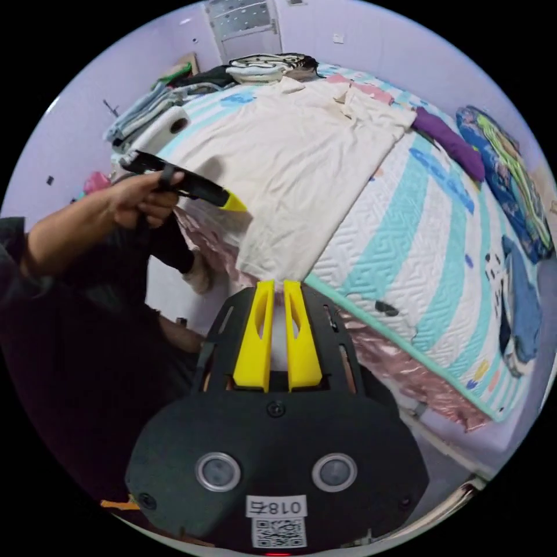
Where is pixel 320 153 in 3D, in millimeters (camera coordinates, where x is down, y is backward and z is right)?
(-247, -246, 77)

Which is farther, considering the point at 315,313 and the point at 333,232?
the point at 333,232

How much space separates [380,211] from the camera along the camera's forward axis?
0.22 metres

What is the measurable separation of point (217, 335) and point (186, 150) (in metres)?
0.43

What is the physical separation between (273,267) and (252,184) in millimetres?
148

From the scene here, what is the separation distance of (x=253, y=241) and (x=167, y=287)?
0.83 meters

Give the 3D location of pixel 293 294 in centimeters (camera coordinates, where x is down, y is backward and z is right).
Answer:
(0.6, -10.6, 0.9)

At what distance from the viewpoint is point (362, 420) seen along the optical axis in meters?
0.04

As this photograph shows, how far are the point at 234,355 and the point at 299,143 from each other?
0.37 meters

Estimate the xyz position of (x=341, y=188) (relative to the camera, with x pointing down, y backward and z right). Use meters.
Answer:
(-0.158, -0.233, 0.102)

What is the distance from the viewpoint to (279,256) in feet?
0.81

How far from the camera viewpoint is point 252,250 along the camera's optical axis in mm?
260

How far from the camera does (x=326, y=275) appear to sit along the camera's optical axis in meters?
0.24

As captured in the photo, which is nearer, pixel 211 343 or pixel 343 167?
pixel 211 343

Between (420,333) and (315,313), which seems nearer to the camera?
(315,313)

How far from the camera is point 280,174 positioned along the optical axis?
0.24 m

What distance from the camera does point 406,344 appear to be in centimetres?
22.2

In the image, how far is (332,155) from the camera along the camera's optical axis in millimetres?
245

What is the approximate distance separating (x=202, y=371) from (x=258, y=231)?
226mm

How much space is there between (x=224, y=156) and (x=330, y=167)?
0.21 metres

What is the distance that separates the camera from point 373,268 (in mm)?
222
